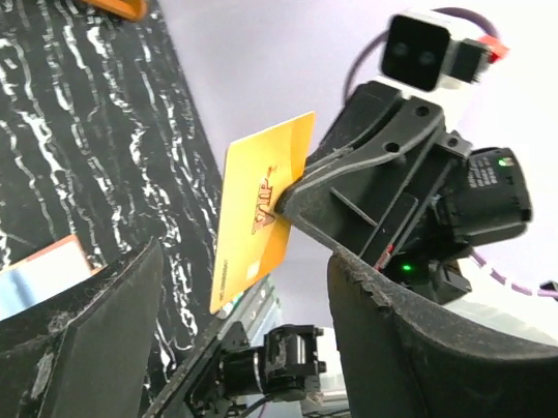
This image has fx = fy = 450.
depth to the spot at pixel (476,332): 8.0 cm.
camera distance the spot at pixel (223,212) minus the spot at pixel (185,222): -47.5 cm.
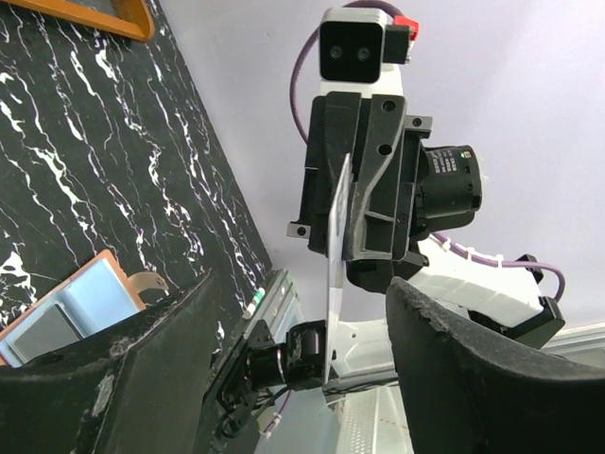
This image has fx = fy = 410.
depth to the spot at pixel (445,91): 70.8 cm.
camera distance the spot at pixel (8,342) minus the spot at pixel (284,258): -58.5 cm.
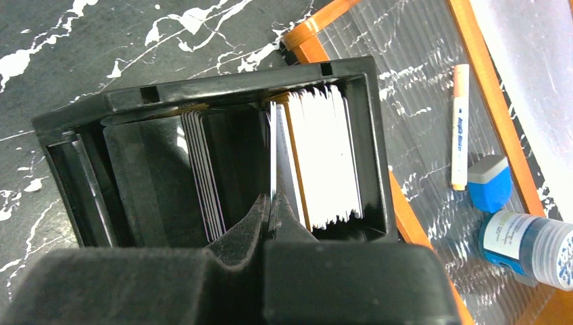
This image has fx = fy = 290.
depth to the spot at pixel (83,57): 17.6 cm.
